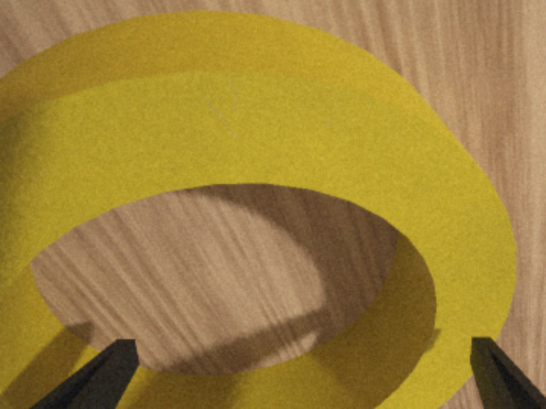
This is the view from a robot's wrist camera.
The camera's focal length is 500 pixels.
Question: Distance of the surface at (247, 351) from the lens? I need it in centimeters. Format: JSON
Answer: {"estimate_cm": 13.0}

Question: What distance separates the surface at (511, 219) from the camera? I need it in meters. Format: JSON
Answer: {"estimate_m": 0.114}

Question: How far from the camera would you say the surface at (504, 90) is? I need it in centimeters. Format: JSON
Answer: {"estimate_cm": 9.3}

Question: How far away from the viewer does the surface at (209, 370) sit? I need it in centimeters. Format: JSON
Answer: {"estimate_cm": 13.2}

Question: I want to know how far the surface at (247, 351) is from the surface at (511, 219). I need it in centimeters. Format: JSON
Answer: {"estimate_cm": 7.3}

